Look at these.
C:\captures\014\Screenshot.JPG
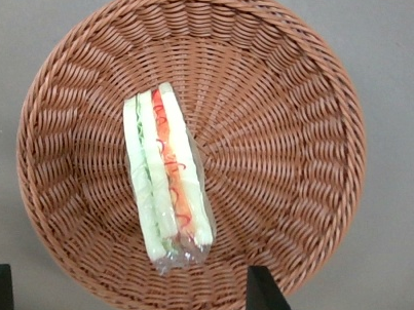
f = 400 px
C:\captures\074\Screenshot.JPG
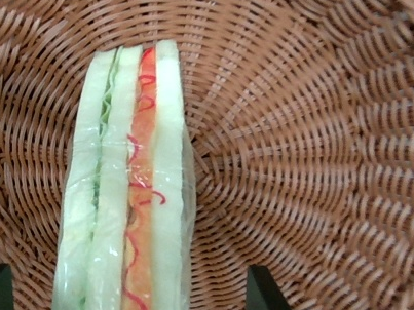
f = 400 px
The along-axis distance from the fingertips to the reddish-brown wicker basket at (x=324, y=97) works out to 2.8 in.
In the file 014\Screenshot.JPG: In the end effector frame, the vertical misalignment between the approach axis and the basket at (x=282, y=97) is 2.4 in up.
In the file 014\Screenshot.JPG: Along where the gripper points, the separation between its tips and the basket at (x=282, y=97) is 8.5 in.
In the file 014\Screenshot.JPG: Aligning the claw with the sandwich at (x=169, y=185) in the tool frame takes 0.7 in right and 0.0 in up.
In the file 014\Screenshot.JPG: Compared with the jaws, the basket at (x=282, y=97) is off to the right.
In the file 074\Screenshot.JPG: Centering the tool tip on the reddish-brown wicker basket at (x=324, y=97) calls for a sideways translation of 4.1 in right.
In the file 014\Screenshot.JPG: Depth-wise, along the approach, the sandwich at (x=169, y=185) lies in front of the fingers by 5.1 in.
